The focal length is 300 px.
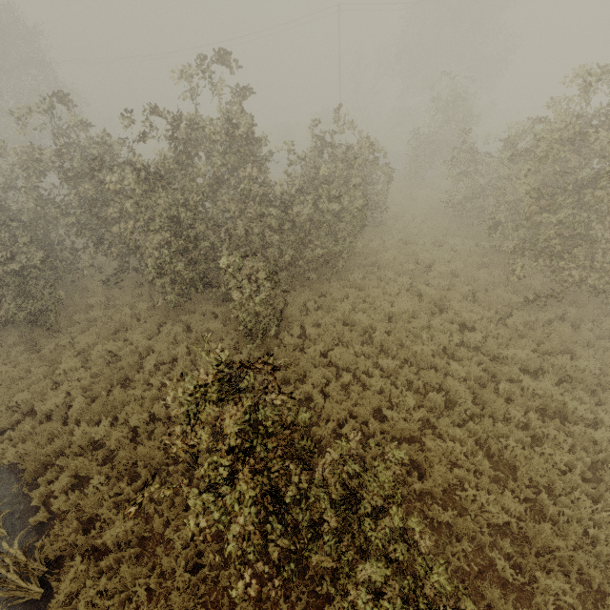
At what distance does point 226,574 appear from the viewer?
529 cm

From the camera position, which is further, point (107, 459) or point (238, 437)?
point (107, 459)

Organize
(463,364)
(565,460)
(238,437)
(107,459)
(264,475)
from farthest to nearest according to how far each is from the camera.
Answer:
(463,364) > (107,459) > (565,460) > (238,437) > (264,475)

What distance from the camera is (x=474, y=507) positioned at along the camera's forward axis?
5.66m

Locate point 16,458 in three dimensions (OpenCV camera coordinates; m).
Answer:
(-7.05, 3.76, 7.45)

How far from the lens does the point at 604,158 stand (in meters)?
7.10

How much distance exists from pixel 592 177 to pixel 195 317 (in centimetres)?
1271

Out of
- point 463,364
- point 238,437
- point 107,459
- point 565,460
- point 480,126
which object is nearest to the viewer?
point 238,437

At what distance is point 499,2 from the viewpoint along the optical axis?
26438 mm

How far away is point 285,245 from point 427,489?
8.53 metres

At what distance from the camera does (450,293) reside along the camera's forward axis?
10500mm

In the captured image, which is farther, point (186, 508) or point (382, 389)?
point (382, 389)

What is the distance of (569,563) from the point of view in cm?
512

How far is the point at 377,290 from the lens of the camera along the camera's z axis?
1149 centimetres

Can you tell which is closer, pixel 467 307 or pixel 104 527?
pixel 104 527

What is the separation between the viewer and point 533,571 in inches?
193

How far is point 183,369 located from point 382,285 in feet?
25.6

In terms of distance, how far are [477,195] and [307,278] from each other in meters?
9.18

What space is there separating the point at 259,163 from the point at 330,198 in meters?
2.82

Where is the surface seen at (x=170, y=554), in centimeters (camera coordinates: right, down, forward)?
(-250, 463, 566)

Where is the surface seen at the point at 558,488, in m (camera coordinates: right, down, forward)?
(5.02, 3.64, 6.05)

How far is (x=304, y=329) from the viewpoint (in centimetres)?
1080
